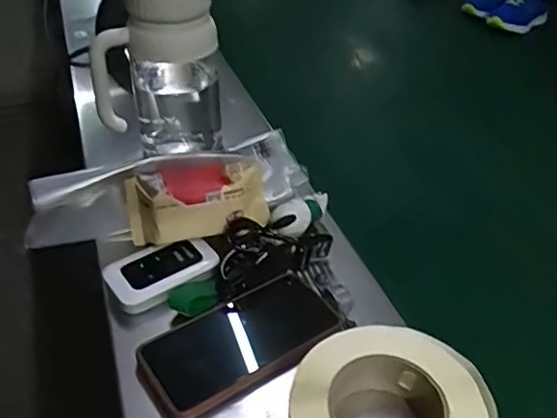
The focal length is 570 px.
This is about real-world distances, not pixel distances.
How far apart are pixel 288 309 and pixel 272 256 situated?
0.054 metres

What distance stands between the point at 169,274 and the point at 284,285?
0.105 meters

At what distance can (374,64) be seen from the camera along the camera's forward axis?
143.2 centimetres

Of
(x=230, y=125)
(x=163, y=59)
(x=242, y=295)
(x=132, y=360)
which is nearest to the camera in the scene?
(x=132, y=360)

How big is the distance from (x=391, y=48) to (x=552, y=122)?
427 millimetres

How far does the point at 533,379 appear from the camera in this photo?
1088mm

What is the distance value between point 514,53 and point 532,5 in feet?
0.400

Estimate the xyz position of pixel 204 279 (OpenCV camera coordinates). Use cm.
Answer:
(-6.7, 6.3, 51.2)

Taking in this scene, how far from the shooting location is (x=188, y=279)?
0.513 meters

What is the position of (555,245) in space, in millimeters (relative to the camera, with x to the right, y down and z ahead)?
(570, 76, 1177)

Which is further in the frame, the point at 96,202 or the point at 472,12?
the point at 472,12

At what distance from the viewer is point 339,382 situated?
16.05 inches

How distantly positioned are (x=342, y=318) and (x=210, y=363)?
11.7cm

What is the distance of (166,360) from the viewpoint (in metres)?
0.449

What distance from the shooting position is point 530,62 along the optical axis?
1210 millimetres

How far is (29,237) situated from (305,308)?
275mm

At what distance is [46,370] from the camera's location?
1.334 metres

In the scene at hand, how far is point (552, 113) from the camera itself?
45.35 inches

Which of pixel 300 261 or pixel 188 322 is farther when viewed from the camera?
pixel 300 261

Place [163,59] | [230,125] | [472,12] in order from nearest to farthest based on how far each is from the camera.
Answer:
[163,59], [230,125], [472,12]

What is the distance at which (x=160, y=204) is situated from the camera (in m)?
0.514

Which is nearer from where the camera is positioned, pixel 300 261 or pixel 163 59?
pixel 300 261

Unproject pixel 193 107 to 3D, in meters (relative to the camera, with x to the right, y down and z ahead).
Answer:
(-0.100, -0.119, 0.674)
